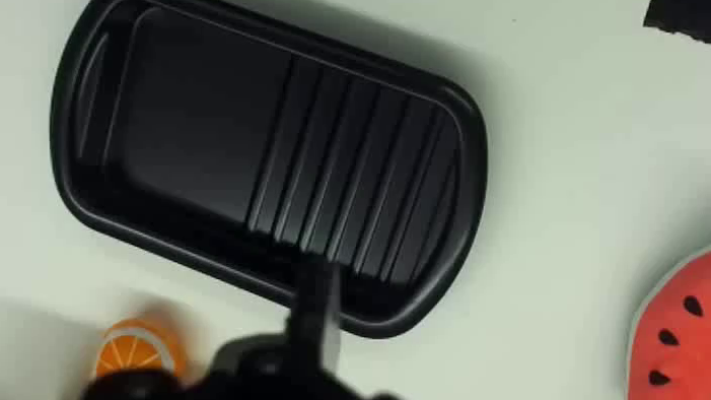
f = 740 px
<question>Is the separation between the spot at [79, 274] and the camera under 100 cm?
[a] No
[b] Yes</question>
<answer>b</answer>
<question>The spot at [538, 53] and the spot at [131, 188]: which is further from the camera?
[a] the spot at [538, 53]
[b] the spot at [131, 188]</question>
<answer>b</answer>
<question>I'd like the distance from the camera to the spot at [586, 315].
[a] 28.2 cm
[b] 12.9 cm
[c] 19.1 cm
[d] 41.8 cm</question>
<answer>d</answer>
<question>How far away from the viewer does the spot at [509, 381] sit?
[a] 71.2 cm
[b] 43.7 cm
[c] 26.9 cm</question>
<answer>b</answer>
<question>Taking depth into account, what's the distance between the spot at [79, 274] and the spot at [565, 364]?
[a] 60.7 cm
[b] 31.2 cm</question>
<answer>b</answer>
<question>Give the depth of the spot at [565, 364] relative to the camera.
[a] 12.5 cm
[b] 42.7 cm
[c] 79.0 cm
[d] 23.1 cm</question>
<answer>b</answer>
<question>distance camera the spot at [461, 165]
[a] 40.0 cm
[b] 194.7 cm
[c] 114.9 cm
[d] 67.8 cm</question>
<answer>a</answer>
